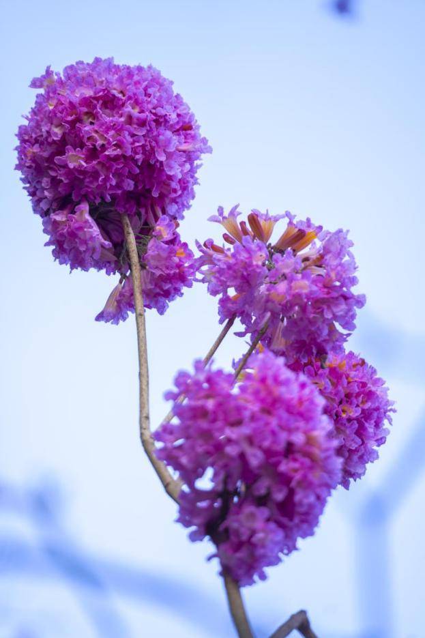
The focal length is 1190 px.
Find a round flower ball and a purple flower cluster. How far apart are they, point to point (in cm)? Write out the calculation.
Round flower ball: pixel (250, 461), depth ≈ 79.6 cm
Purple flower cluster: pixel (112, 168), depth ≈ 104.6 cm
Gap across the image ≈ 25.4 cm
Depth gap = 104.6 - 79.6 = 25.0 cm
Total distance = √(gap across the image² + depth gap²) = √(25.4² + 25.0²) = 35.6 cm
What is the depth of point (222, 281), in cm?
101.5
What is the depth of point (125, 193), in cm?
108.9
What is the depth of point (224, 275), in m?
1.006
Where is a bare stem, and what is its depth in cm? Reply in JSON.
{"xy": [144, 370], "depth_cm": 97.3}
